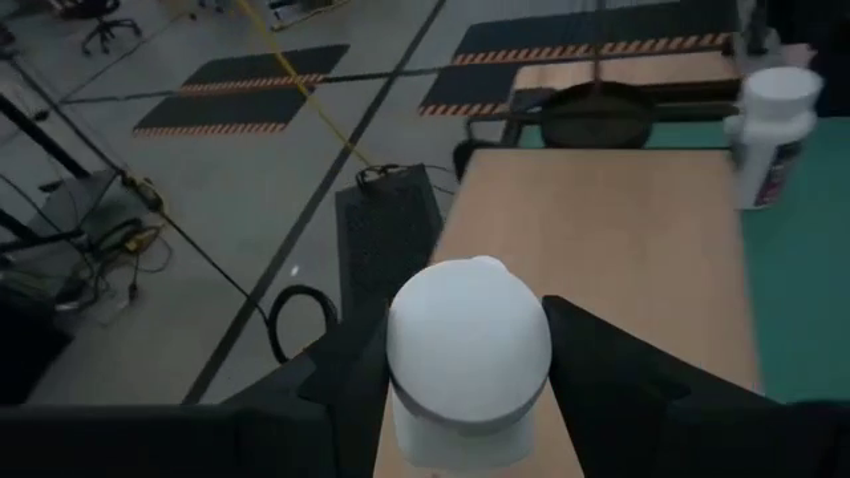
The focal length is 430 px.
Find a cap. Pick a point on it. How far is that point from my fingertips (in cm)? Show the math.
Where the fingertips would meet: pixel (468, 318), depth ≈ 11.0 cm
Cap: pixel (468, 348), depth ≈ 9.3 cm
Ahead = object depth - fingertip depth = 9.3 - 11.0 = -1.7 cm
Right of the fingertips ≈ -0.2 cm
Down from the fingertips ≈ 0.4 cm
Distance = √(ahead² + right² + down²) = √((-1.7)² + (-0.2)² + 0.4²) = 1.8 cm
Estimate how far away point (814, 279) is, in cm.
38.0
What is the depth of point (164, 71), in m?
3.85
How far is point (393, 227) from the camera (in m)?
0.96
